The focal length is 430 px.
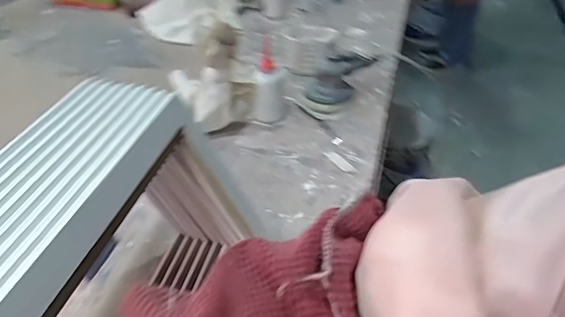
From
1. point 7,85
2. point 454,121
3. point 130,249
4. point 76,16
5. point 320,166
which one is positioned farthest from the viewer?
point 454,121

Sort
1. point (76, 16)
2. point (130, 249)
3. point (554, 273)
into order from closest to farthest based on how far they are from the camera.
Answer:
point (554, 273) < point (130, 249) < point (76, 16)

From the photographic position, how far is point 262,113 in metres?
0.819

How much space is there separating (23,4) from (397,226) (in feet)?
5.454

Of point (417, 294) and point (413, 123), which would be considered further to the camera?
point (413, 123)

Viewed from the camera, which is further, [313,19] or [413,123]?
[413,123]

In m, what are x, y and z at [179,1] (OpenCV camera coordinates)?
(-0.291, -0.442, 1.199)

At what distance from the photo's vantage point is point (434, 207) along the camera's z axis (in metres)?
0.194

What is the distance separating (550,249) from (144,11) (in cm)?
127.1

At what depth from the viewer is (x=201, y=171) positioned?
1.541 ft

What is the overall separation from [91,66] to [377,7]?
0.835 m

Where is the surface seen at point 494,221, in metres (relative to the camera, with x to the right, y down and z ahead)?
(0.091, 0.027, 0.184)

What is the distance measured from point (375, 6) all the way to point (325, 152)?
0.754 meters

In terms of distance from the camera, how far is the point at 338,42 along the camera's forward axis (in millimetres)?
967

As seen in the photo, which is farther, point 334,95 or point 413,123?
point 413,123

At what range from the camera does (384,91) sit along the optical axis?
2.994 feet

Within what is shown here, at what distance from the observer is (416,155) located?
1530 millimetres

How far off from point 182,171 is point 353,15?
903 millimetres

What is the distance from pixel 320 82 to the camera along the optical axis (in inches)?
33.54

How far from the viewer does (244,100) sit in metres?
0.804

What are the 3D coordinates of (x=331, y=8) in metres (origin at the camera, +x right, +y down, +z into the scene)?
(0.135, -0.412, 1.170)

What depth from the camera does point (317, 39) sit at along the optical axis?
3.089ft

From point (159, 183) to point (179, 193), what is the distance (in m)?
0.027
